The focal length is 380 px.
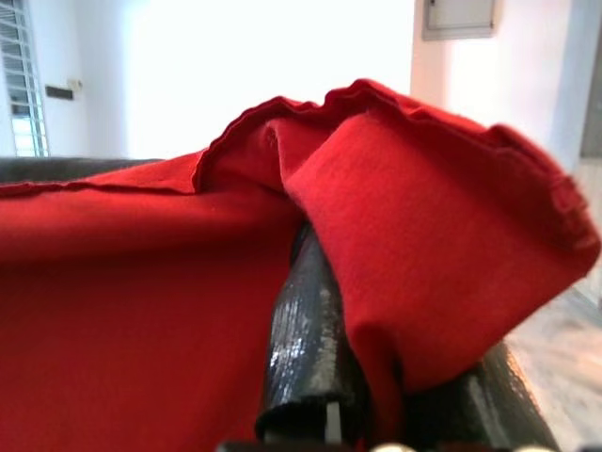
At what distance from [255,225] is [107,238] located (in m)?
0.032

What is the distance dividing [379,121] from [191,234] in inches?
1.89

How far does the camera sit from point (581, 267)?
63mm

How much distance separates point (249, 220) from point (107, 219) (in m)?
0.031

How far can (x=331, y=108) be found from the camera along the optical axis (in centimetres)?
6.9

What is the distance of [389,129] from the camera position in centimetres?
6.1

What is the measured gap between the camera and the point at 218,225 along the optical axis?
0.086m

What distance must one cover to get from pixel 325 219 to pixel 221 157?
35 millimetres

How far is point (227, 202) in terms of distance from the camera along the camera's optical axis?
0.087m

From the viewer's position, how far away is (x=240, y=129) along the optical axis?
81 millimetres

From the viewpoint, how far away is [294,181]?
7.1 cm

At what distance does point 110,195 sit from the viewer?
8.5 centimetres

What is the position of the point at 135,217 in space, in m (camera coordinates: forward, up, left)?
(0.083, 0.001, 0.035)

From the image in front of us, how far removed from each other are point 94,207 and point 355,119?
0.059 m

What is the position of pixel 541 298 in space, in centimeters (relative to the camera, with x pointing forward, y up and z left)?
(6.5, -1.3, -4.2)

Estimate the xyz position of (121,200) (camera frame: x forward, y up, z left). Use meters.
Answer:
(0.085, 0.005, 0.039)

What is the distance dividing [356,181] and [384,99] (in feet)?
0.046

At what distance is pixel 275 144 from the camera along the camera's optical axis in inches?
3.11
